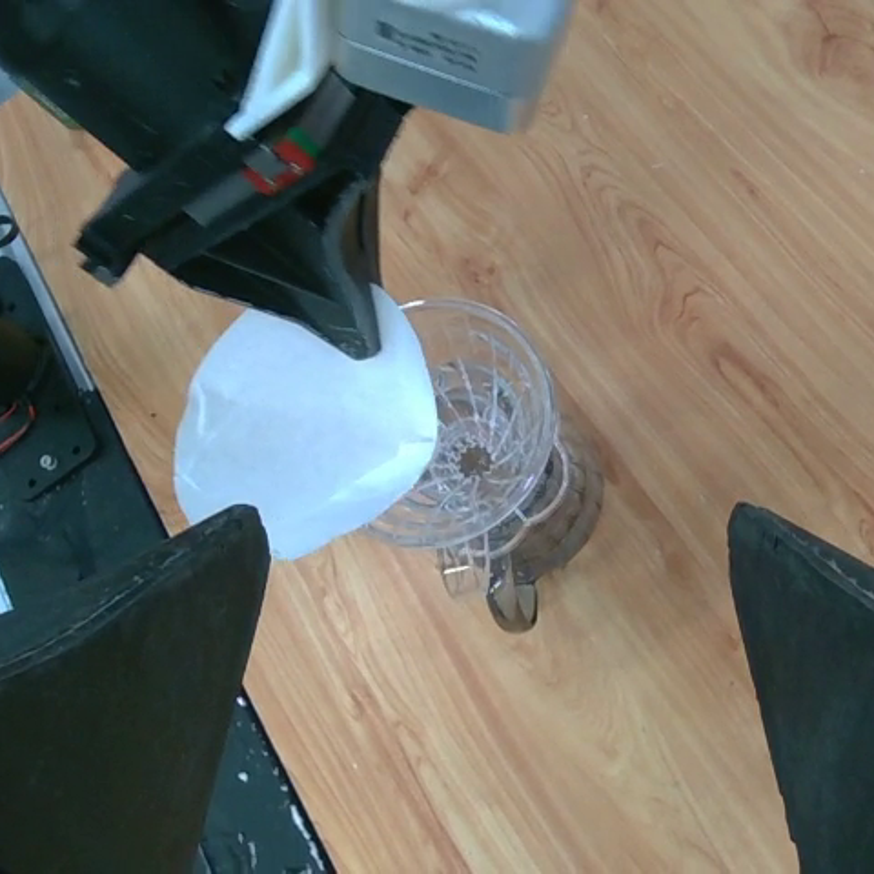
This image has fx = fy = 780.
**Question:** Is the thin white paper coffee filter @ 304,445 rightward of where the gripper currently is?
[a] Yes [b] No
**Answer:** b

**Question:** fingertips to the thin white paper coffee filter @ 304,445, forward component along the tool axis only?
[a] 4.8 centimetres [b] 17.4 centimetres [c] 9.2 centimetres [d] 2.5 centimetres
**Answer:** c

